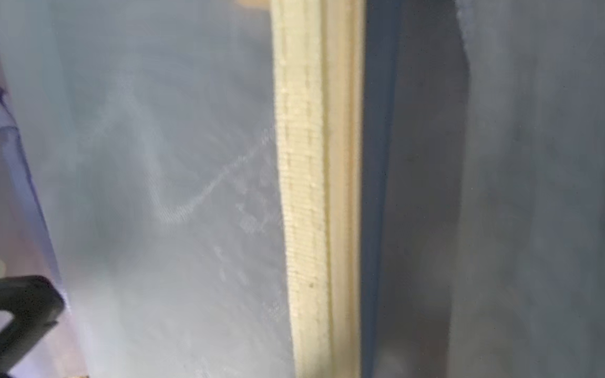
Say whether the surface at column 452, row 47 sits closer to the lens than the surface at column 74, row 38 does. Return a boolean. True
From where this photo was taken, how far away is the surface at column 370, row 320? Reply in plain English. About 3.8 in from the camera.
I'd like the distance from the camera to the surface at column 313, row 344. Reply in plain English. Close to 3.1 in.
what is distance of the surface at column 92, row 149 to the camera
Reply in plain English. Around 5.1 in.
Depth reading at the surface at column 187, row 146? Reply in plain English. Close to 4.1 in.
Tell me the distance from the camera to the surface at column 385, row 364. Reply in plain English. Its depth is about 3.9 in.
